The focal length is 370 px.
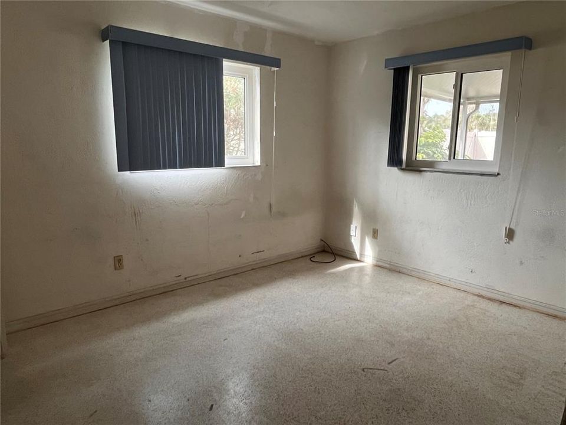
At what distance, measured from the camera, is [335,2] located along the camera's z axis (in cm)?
276

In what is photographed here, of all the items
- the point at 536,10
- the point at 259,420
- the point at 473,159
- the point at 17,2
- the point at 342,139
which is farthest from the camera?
the point at 342,139

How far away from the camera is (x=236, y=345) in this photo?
2.26 m

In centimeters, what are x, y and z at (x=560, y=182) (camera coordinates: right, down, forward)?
(193, -21, 261)

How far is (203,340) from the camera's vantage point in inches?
91.0

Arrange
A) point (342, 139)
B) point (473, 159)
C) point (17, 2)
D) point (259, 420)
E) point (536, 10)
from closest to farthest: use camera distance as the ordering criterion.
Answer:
point (259, 420)
point (17, 2)
point (536, 10)
point (473, 159)
point (342, 139)

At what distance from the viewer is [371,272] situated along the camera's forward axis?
3.59 m

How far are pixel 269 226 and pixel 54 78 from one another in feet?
7.00

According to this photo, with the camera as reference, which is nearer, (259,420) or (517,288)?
(259,420)

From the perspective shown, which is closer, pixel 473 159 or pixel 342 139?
pixel 473 159

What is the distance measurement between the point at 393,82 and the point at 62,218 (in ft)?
9.47

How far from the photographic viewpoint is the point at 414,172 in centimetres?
340

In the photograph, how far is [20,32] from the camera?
7.19ft

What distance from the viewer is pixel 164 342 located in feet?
7.47

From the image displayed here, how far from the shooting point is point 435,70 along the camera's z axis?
3.20 metres

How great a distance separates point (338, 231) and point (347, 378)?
7.50ft

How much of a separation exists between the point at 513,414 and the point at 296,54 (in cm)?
326

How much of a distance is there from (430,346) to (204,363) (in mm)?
1341

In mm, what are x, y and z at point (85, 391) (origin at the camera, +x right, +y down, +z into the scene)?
(-966, 871, 1829)

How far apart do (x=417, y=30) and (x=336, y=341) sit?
2662 millimetres

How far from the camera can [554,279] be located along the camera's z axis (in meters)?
2.69

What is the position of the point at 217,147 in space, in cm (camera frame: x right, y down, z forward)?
(-54, -54, 309)
